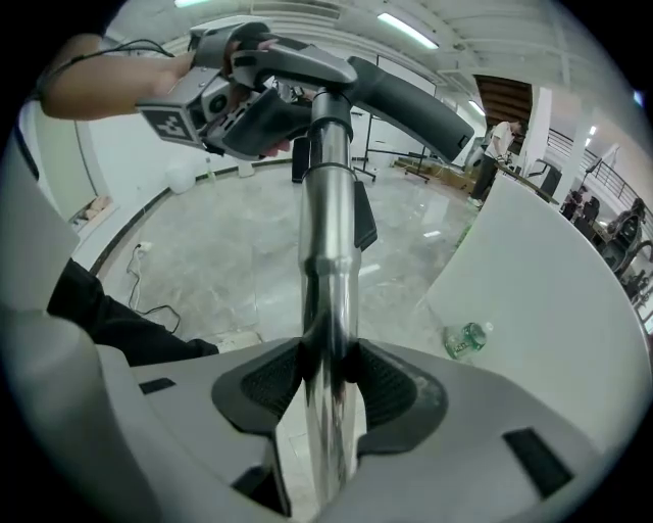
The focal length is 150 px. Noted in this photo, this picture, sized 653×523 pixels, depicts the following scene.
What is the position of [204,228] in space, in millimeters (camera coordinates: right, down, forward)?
(-1015, -292, 1044)

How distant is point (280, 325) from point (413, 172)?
3.93 meters

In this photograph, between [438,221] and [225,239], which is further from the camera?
[438,221]

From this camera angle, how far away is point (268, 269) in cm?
75.2

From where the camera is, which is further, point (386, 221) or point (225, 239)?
point (386, 221)

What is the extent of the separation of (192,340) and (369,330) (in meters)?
0.65

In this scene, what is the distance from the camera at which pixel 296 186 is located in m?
1.72

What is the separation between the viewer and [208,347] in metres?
0.42

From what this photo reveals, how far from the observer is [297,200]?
4.552 ft

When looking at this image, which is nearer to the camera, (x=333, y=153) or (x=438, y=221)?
(x=333, y=153)

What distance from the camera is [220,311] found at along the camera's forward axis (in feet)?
1.88

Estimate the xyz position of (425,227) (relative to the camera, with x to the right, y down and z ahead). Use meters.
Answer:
(0.808, -0.308, 1.151)

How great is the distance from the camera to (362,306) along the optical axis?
2.050 ft

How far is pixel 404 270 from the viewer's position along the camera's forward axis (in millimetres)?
788

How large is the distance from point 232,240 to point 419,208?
1721 millimetres

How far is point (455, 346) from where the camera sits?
44.2 centimetres

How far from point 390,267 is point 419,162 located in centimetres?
379.9

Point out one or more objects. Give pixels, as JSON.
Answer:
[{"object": "chrome wand", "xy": [329, 226]}]
